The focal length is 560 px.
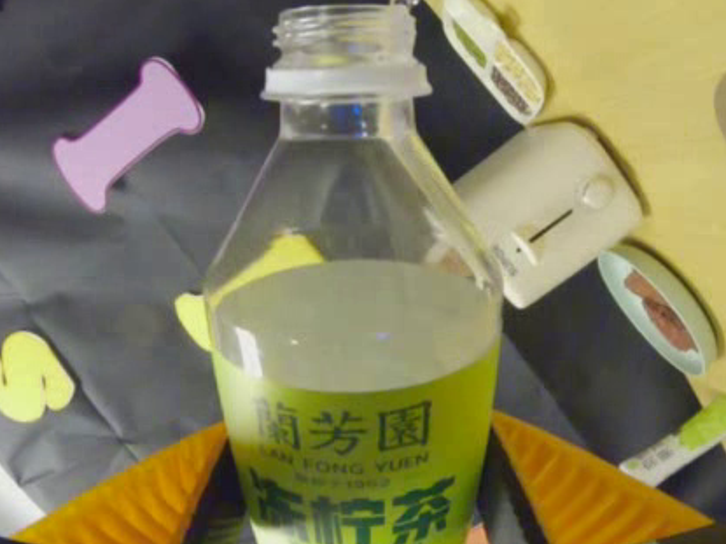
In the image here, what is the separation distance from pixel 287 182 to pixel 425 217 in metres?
0.027

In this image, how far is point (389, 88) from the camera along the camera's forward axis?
0.098 meters

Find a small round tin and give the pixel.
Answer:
(662, 308)

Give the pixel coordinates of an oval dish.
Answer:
[490, 51]

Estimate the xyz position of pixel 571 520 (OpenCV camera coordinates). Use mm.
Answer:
(39, 56, 93)

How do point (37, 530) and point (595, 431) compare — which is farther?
point (595, 431)

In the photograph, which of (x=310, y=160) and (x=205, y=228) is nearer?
(x=310, y=160)

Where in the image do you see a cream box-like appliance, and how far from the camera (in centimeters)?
[551,210], 44.3 centimeters

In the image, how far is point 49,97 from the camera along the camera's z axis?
32.95 inches

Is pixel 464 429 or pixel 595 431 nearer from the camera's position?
pixel 464 429

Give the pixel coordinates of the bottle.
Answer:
(356, 320)

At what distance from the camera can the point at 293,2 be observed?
741mm

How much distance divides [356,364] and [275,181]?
42 millimetres

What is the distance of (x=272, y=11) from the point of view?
0.749m

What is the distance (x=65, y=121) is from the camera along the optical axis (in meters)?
0.847

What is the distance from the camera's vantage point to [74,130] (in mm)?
849

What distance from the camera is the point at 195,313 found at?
908mm

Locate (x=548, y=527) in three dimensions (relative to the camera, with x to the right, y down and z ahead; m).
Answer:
(0.034, 0.057, 0.092)

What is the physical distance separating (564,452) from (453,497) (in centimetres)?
2.7

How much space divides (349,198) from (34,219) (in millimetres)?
1008

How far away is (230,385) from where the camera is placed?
107mm
